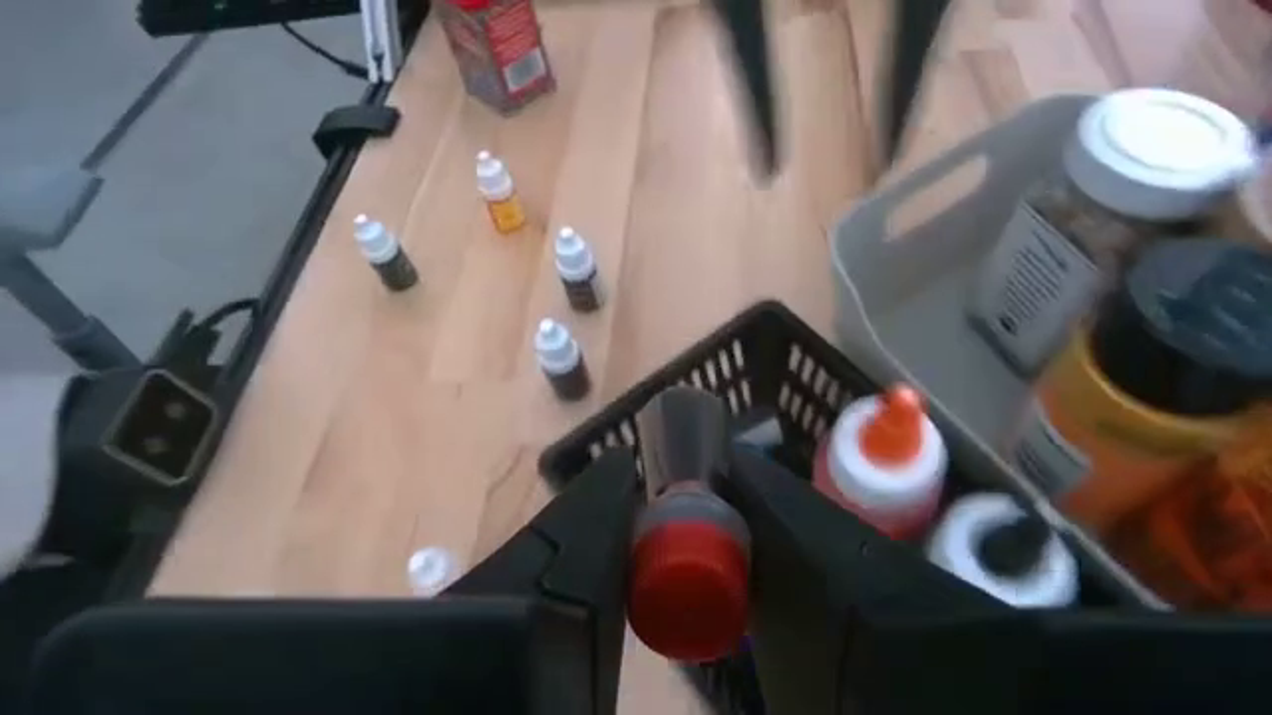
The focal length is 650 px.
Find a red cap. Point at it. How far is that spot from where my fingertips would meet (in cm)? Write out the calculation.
Where the fingertips would meet: pixel (693, 472), depth ≈ 10.9 cm
Red cap: pixel (686, 596), depth ≈ 8.0 cm
Forward = object depth − fingertip depth = 8.0 − 10.9 = -2.9 cm
Right of the fingertips ≈ -0.4 cm
Down from the fingertips ≈ 1.1 cm
Total distance = √(forward² + right² + down²) = √((-2.9)² + (-0.4)² + 1.1²) = 3.1 cm
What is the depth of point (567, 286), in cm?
31.7
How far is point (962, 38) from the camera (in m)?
0.410
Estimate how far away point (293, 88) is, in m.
2.029
